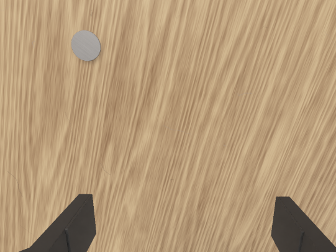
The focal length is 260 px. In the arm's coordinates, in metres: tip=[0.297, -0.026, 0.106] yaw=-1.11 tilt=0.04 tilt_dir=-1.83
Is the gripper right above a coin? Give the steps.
Coin: at (85, 45)
Spot straight below the gripper: (180, 151)
Offset right in the picture ≈ -0.072 m
Offset up in the picture ≈ 0.084 m
Picture right, in the arm's axes = (cos(yaw), sin(yaw)) = (cos(-1.11), sin(-1.11)) = (0.445, -0.896)
Picture up, in the arm's axes = (-sin(yaw), cos(yaw)) = (0.896, 0.445)
Move = offset right × picture right + offset up × picture up = -0.072 × (0.445, -0.896) + 0.084 × (0.896, 0.445) = (0.043, 0.102) m
New position = tip + move = (0.297, -0.026) + (0.043, 0.102) = (0.340, 0.076) m
Length of the move = √(0.043² + 0.102²) = 0.111 m
Lined up (within 0.02 m)? 0.111 ≥ 0.02, so no
